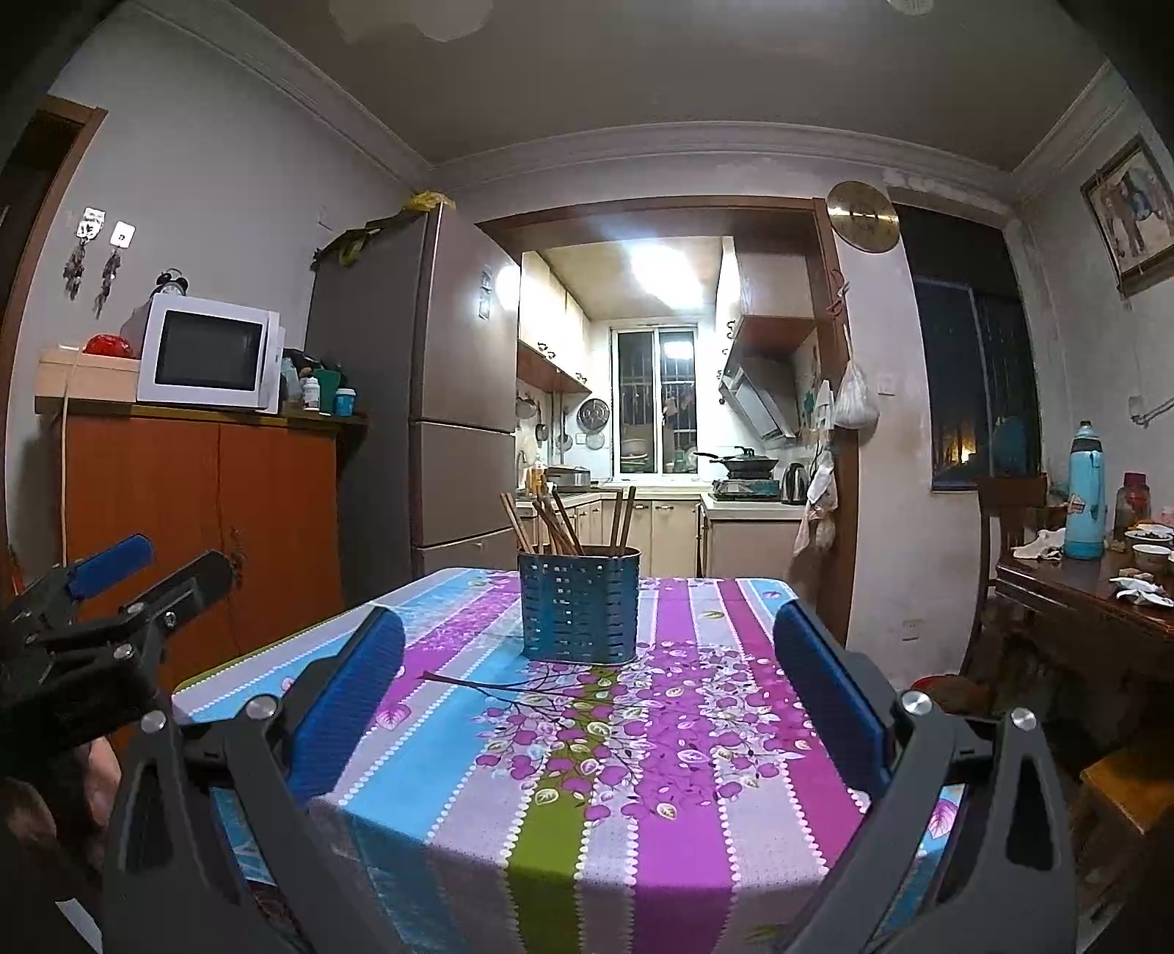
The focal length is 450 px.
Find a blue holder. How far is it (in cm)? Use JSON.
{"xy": [577, 601], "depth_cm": 52.6}
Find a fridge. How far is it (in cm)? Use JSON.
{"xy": [417, 326], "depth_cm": 116.1}
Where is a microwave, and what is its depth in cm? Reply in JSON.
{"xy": [230, 359], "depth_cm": 74.5}
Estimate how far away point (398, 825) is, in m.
0.225
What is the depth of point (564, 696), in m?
0.445
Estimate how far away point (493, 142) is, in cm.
166.8
